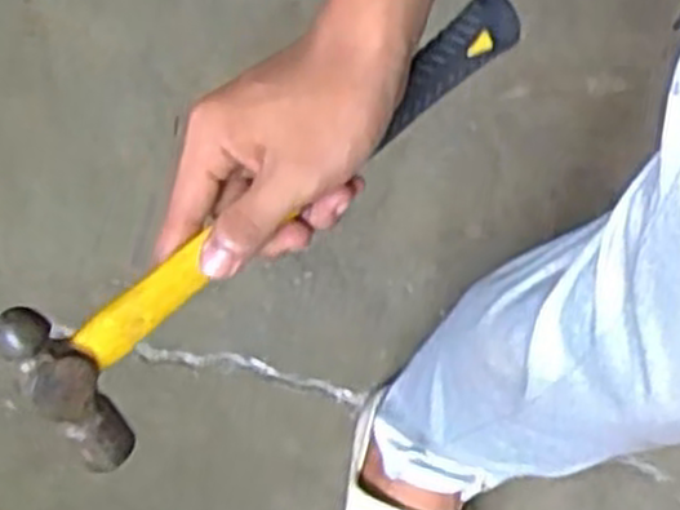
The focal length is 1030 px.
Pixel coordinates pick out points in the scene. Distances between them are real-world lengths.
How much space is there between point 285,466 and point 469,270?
0.976 feet

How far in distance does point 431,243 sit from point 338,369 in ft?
0.607

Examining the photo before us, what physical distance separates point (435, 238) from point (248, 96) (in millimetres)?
704

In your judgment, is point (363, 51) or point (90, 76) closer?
point (363, 51)

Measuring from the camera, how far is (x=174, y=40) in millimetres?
1210

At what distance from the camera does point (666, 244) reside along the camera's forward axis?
0.506 metres

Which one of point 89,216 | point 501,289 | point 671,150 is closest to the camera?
point 671,150

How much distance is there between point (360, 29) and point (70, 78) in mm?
794

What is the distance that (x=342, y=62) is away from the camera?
44.2 centimetres

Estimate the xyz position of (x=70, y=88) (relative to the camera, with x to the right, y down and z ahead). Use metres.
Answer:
(-0.309, -0.191, 1.156)

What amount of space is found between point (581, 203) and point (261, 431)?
463mm

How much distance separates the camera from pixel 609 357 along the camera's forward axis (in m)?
0.563

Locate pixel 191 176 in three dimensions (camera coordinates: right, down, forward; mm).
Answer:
(-67, -35, 458)

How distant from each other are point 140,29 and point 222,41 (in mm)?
100

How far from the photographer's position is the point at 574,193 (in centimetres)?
120.9

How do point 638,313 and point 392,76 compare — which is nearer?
point 392,76

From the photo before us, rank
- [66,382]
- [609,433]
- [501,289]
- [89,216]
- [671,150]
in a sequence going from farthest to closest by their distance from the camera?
[89,216], [501,289], [609,433], [671,150], [66,382]

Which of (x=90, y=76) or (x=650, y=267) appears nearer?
(x=650, y=267)

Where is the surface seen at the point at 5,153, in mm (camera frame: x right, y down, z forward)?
(-362, -111, 1085)

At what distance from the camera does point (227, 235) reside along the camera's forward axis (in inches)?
18.18

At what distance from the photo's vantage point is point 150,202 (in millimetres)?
1116

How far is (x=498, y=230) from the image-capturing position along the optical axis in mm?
1167

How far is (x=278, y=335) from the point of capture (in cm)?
104.8
